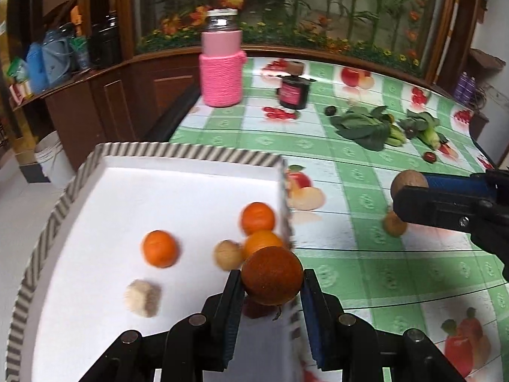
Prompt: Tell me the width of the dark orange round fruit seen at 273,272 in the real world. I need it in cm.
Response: 3.0 centimetres

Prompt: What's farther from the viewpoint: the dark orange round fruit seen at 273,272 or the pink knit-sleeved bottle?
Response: The pink knit-sleeved bottle

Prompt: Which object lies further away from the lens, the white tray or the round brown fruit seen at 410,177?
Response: The white tray

